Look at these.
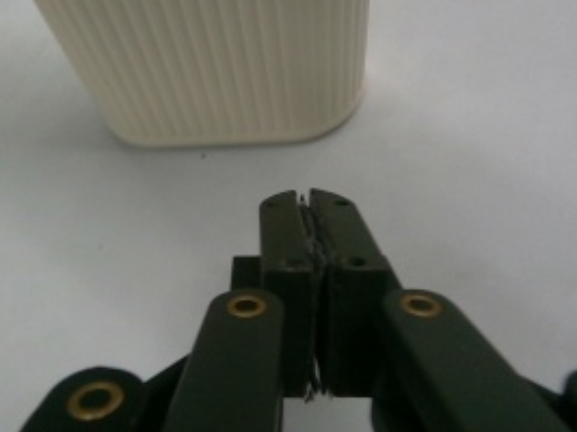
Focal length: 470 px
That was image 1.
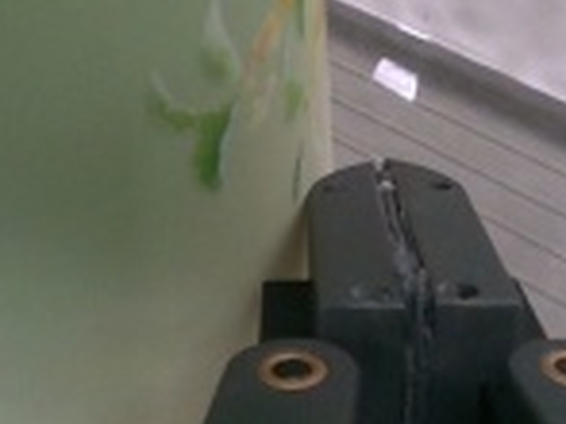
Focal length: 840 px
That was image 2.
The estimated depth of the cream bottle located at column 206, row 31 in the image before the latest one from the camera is 13.2 cm.
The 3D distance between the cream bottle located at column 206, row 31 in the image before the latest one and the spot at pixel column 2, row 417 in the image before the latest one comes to 12.1 cm.
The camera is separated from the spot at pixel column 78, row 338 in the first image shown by 13.3 cm.
